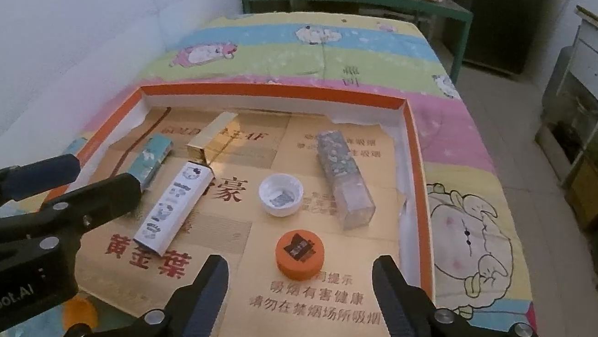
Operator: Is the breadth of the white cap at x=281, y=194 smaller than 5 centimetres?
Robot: yes
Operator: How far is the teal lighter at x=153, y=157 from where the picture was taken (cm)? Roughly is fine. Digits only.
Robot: 22
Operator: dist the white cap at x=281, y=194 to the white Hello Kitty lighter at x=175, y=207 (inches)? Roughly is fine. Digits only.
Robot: 3
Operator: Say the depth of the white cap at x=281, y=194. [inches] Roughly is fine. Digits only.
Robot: 8
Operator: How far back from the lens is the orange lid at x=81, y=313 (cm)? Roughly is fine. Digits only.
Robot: 14
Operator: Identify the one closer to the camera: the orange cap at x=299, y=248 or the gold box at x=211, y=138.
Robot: orange cap
